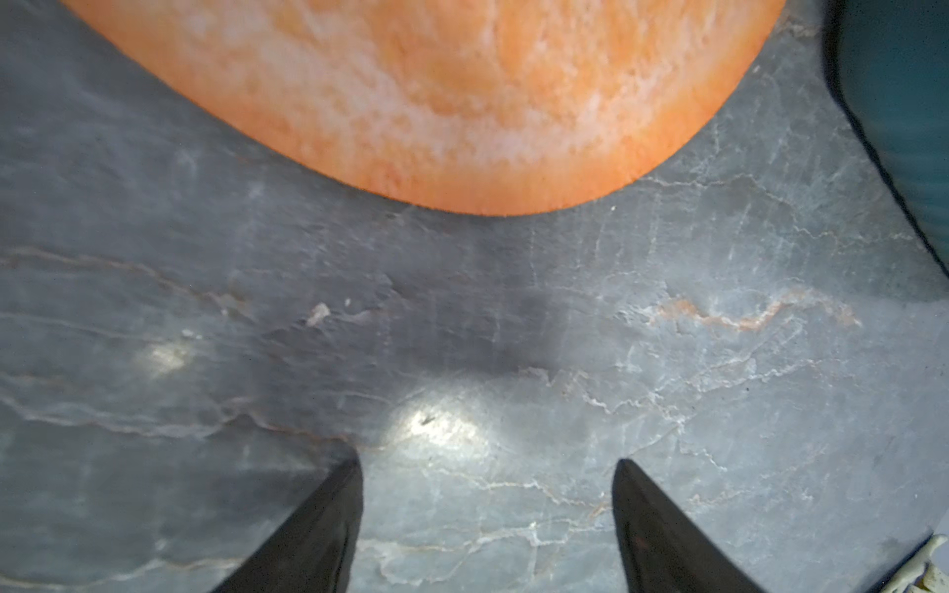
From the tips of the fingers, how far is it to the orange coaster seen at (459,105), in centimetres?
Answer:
9.3
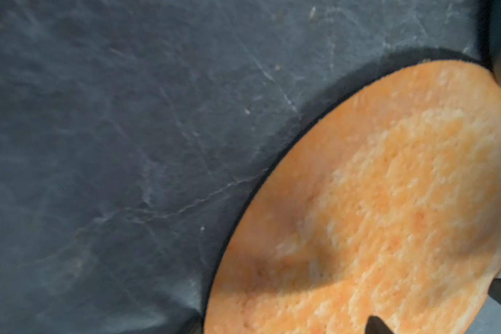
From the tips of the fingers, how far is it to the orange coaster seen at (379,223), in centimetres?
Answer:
5.9
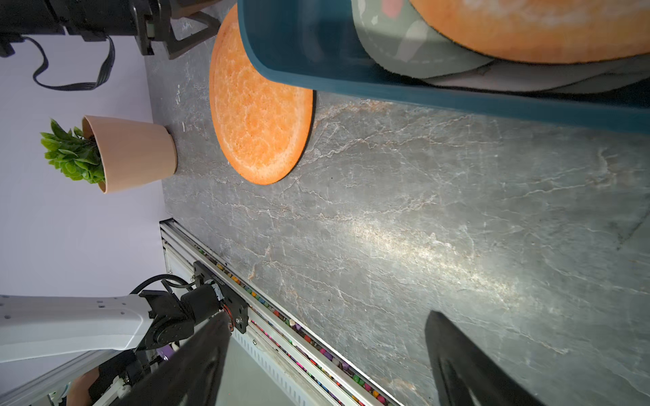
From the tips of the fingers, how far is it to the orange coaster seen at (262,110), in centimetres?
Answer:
25.5
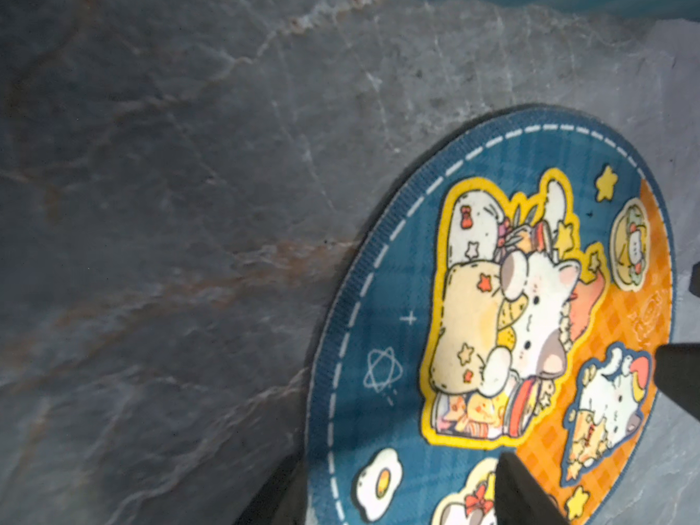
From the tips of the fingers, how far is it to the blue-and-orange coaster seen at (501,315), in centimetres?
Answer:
5.7
